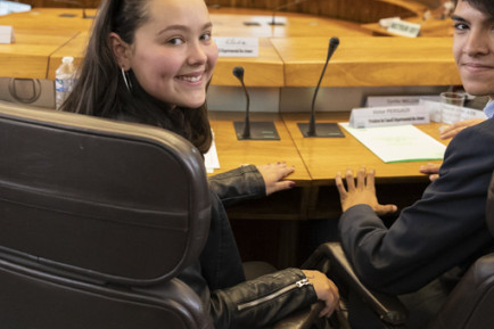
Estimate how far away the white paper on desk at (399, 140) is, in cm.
201.4
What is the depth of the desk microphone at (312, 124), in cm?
210.5
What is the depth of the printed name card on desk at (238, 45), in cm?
218.9
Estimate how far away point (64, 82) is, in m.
2.104
